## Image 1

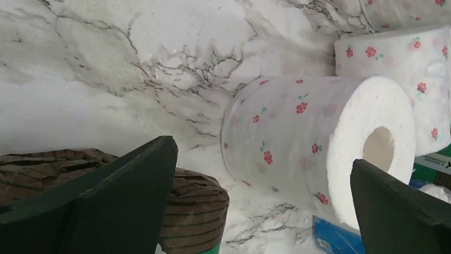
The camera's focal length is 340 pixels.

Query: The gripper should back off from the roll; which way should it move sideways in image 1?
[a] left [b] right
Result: a
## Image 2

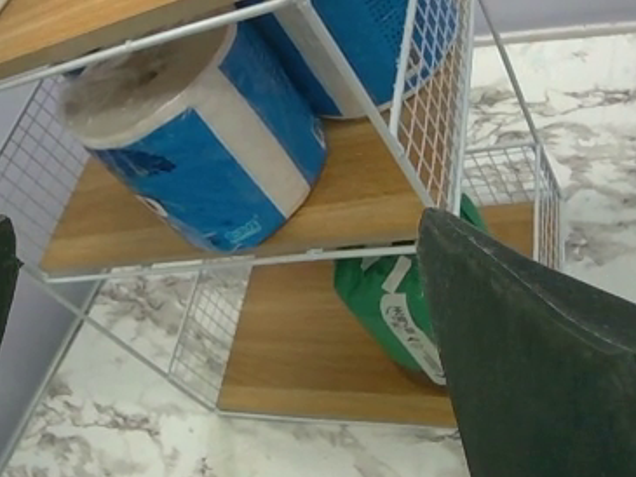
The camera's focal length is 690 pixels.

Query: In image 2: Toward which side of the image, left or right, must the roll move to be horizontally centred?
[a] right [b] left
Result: a
